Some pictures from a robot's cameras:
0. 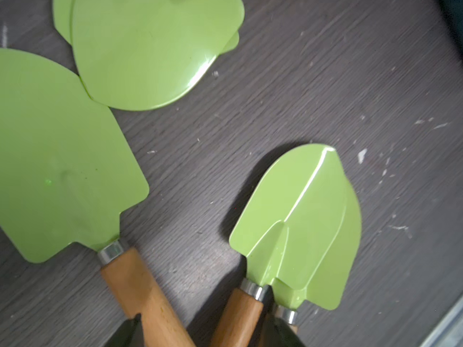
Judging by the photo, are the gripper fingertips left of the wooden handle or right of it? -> right
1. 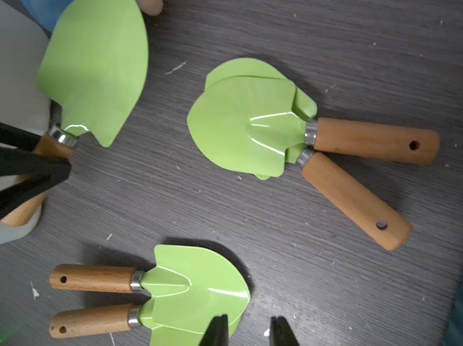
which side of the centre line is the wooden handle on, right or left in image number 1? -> right
